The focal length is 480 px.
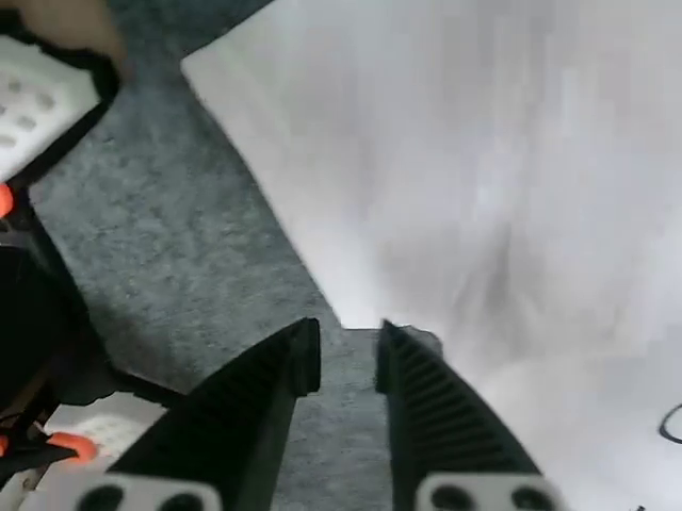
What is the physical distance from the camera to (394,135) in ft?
0.497

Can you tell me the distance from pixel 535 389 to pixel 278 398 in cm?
14.6

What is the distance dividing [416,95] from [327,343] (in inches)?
4.36

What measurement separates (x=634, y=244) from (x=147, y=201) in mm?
171

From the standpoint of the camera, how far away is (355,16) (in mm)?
133

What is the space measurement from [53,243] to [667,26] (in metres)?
0.217

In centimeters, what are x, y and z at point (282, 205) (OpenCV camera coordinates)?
(-2.4, -1.8, 17.0)

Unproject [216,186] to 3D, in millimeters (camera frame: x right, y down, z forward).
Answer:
(-47, -24, 168)

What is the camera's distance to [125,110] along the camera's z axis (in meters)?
0.155

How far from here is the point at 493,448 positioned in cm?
8.5

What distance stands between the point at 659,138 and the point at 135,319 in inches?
8.17

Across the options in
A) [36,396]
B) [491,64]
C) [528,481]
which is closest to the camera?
[528,481]

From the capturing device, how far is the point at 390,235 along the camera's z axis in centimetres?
17.3

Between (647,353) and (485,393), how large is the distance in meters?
0.066

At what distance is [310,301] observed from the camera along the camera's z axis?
195 millimetres

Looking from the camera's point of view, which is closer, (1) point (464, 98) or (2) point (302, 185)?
(1) point (464, 98)

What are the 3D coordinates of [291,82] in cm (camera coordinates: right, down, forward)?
(-1.8, -5.3, 14.6)

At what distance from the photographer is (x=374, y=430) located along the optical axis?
0.239 meters

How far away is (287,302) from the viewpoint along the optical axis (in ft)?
0.644

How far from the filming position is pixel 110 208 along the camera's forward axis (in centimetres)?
17.7

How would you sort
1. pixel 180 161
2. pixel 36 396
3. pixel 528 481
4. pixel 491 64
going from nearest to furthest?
pixel 528 481 < pixel 491 64 < pixel 180 161 < pixel 36 396

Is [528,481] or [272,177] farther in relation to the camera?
[272,177]

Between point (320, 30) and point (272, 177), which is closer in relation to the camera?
point (320, 30)
